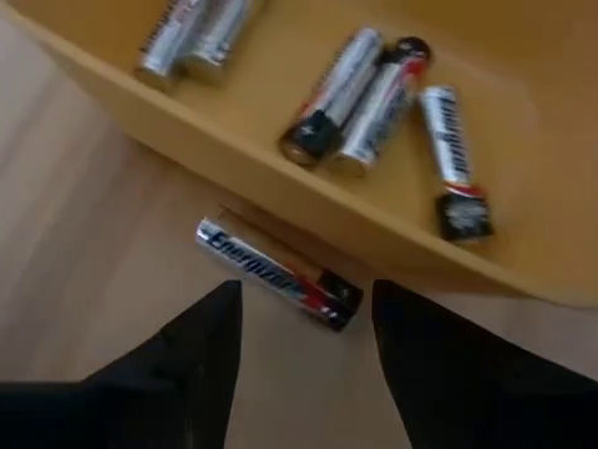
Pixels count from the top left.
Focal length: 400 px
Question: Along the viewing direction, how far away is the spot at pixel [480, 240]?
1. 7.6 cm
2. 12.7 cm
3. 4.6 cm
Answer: 2.

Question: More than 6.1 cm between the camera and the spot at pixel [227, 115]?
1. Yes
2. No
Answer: 1.

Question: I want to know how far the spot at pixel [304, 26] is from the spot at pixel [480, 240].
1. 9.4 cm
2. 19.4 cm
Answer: 1.

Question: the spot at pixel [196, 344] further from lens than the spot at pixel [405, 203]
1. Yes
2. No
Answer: 2.

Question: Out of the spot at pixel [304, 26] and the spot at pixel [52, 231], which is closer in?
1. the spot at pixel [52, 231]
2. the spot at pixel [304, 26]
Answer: 1.

